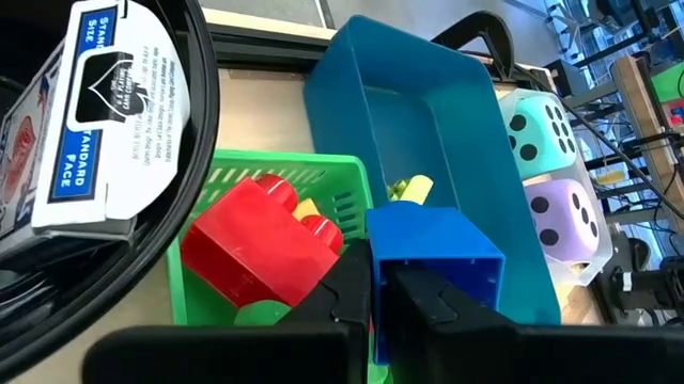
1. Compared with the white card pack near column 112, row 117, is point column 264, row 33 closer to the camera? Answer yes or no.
no
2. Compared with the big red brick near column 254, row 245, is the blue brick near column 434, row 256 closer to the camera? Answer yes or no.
yes
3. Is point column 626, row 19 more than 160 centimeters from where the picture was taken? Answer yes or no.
yes
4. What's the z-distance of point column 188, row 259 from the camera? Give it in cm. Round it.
I'd say 15 centimeters.
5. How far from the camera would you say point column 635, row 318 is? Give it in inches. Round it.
Its depth is about 20 inches.
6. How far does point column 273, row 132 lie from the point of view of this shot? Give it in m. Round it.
I'd estimate 0.24 meters.
